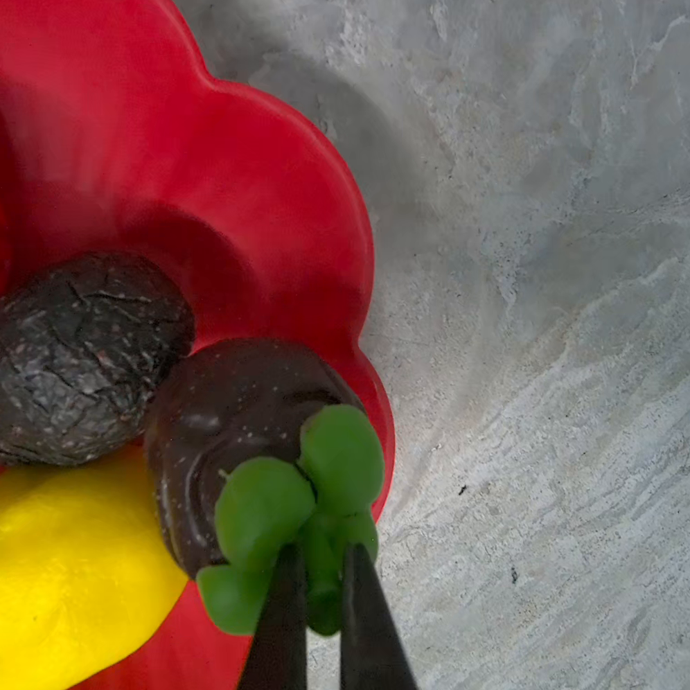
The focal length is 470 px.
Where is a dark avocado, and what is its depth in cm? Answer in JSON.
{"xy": [70, 356], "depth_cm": 12.4}
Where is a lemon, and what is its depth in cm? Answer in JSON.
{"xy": [47, 581], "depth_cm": 12.6}
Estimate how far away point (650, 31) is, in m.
0.234
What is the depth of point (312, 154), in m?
0.143
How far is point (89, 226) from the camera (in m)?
0.171
